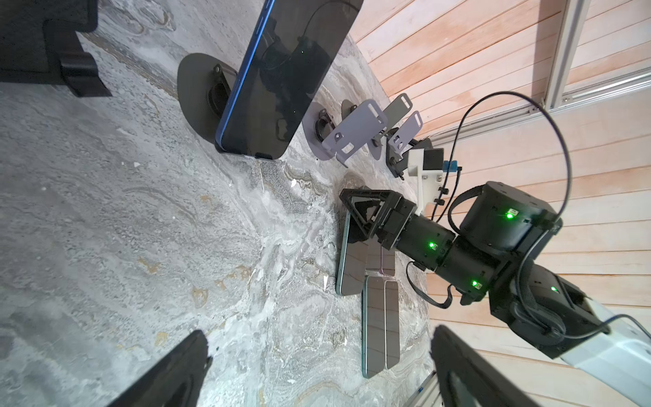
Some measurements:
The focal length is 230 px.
The axial distance from the jaws to the phone near x=301, y=28 is 126mm.
The gripper-frame vertical offset from the gripper line to the black stand near x=204, y=78 comes out to 93mm up.
Moving straight along its axis, the tool tip reaches the level of the black stand near x=204, y=78 after 168mm.
The lateral and vertical move bringing the gripper in line with the phone near x=301, y=28 is 12mm left and 120mm up.
The lateral offset of the black stand near x=204, y=78 from the gripper fingertips is 103mm left.
